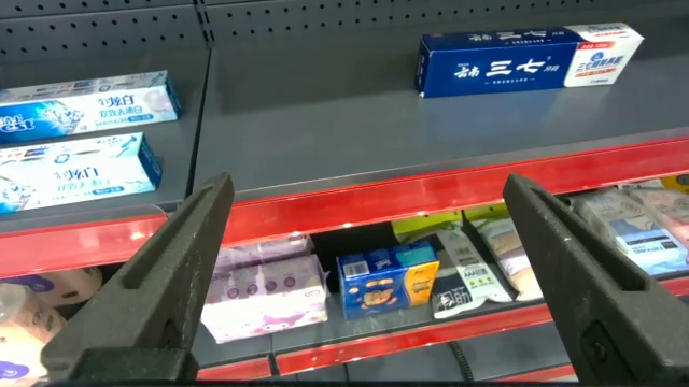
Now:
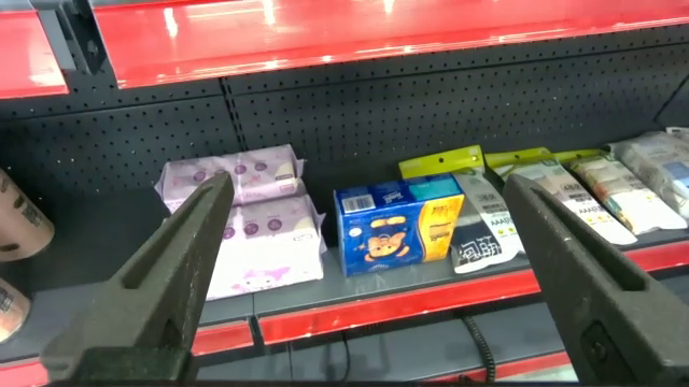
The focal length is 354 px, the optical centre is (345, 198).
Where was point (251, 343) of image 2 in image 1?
[269, 375]
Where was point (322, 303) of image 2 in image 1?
[327, 342]
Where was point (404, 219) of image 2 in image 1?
[392, 280]
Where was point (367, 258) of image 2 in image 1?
[363, 306]
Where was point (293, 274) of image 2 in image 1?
[304, 320]
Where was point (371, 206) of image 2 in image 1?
[366, 272]
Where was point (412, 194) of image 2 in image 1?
[398, 260]
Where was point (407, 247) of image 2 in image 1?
[395, 298]
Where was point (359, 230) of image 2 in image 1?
[356, 289]
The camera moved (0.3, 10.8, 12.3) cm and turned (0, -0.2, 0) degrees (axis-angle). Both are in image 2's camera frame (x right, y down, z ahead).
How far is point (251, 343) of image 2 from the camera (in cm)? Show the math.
Match in image 1: (269, 375)
Lens distortion: small
Corrected for the turn = (269, 375) rotated by (0, 0.2, 0) degrees = (270, 375)
Parallax in y = 375 - 343 = 32 px
Pixels from centre = 375 - 198 = 177 px
Depth = (focal length * move down - pixels from centre * move ahead) / parallax = (354 * 10.8 - 177 * 12.3) / 32 = (3823.2 - 2177.1) / 32 = 1646.1 / 32 = 51.4 cm
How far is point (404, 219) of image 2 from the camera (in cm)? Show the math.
Match in image 1: (392, 280)
Lens distortion: small
Corrected for the turn = (392, 280) rotated by (0, 0.2, 0) degrees = (393, 280)
Parallax in y = 280 - 219 = 61 px
Pixels from centre = 280 - 198 = 82 px
Depth = (focal length * move down - pixels from centre * move ahead) / parallax = (354 * 10.8 - 82 * 12.3) / 61 = (3823.2 - 1008.6) / 61 = 2814.6 / 61 = 46.1 cm
